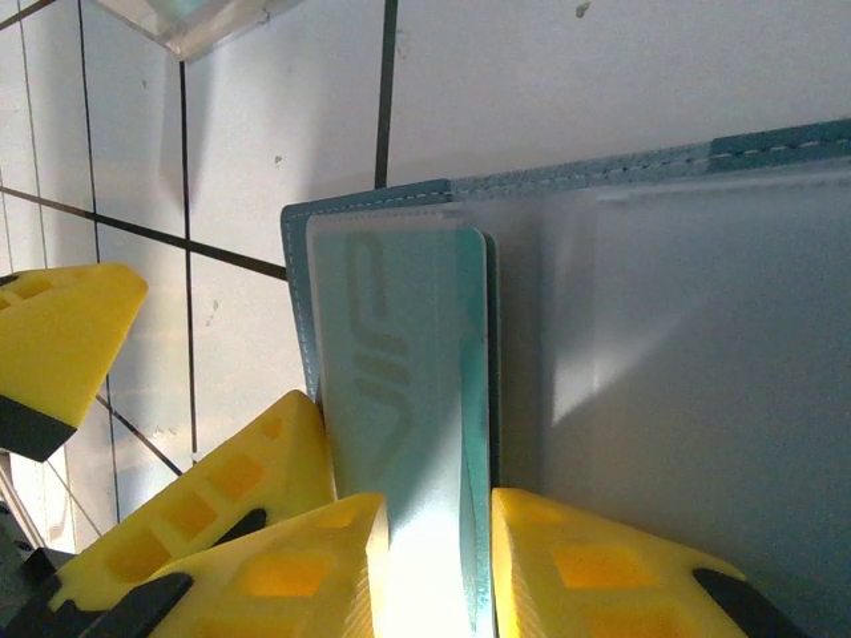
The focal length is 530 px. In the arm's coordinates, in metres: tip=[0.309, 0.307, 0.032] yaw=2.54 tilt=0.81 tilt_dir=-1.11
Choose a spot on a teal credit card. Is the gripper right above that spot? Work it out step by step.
Teal credit card: at (400, 374)
Spot straight below the gripper: (468, 501)
Error right in the picture ≈ -0.015 m
Error up in the picture ≈ 0.022 m
Picture right, in the arm's axes = (cos(yaw), sin(yaw)) = (cos(2.54), sin(2.54)) = (-0.824, 0.566)
Picture up, in the arm's axes = (-sin(yaw), cos(yaw)) = (-0.566, -0.824)
Move = error right × picture right + error up × picture up = -0.015 × (-0.824, 0.566) + 0.022 × (-0.566, -0.824) = (0.000, -0.027) m
Target = tip + move = (0.309, 0.307) + (0.000, -0.027) = (0.309, 0.280) m
Length of the move = √(0.000² + (-0.027)²) = 0.027 m
Lined up (within 0.02 m)? 0.027 ≥ 0.02, so no
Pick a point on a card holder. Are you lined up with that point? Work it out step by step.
Card holder: at (665, 334)
Spot straight below the gripper: (468, 501)
Error right in the picture ≈ 0.032 m
Error up in the picture ≈ 0.033 m
Picture right, in the arm's axes = (cos(yaw), sin(yaw)) = (cos(2.54), sin(2.54)) = (-0.824, 0.566)
Picture up, in the arm's axes = (-sin(yaw), cos(yaw)) = (-0.566, -0.824)
Move = error right × picture right + error up × picture up = 0.032 × (-0.824, 0.566) + 0.033 × (-0.566, -0.824) = (-0.045, -0.009) m
Target = tip + move = (0.309, 0.307) + (-0.045, -0.009) = (0.264, 0.298) m
Length of the move = √((-0.045)² + (-0.009)²) = 0.046 m
Lined up (within 0.02 m)? 0.046 ≥ 0.02, so no
